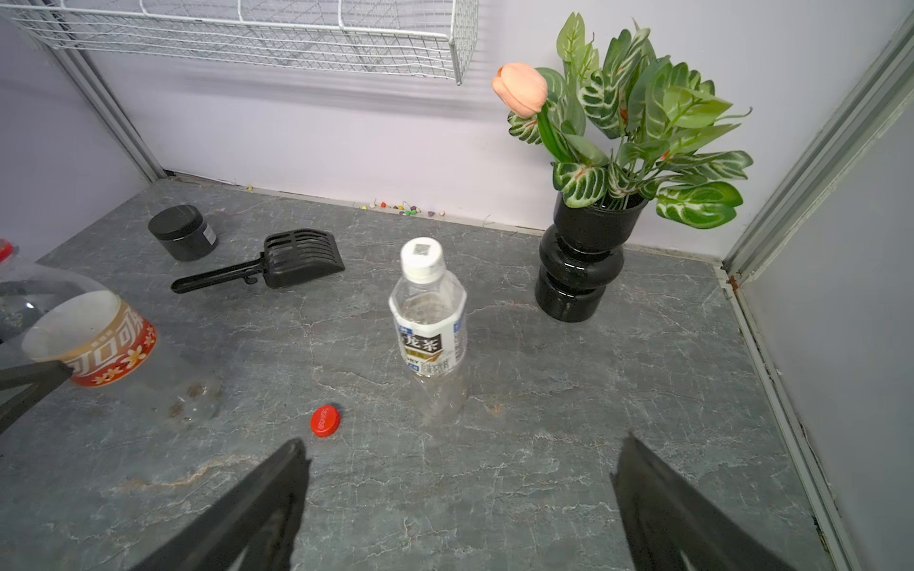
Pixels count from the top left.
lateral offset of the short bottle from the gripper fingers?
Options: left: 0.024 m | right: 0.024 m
left: 0.024 m
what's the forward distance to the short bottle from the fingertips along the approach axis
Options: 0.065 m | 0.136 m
0.136 m
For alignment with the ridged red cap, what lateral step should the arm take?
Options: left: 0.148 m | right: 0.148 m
left: 0.148 m
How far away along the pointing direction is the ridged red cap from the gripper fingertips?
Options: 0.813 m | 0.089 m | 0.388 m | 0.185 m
0.185 m
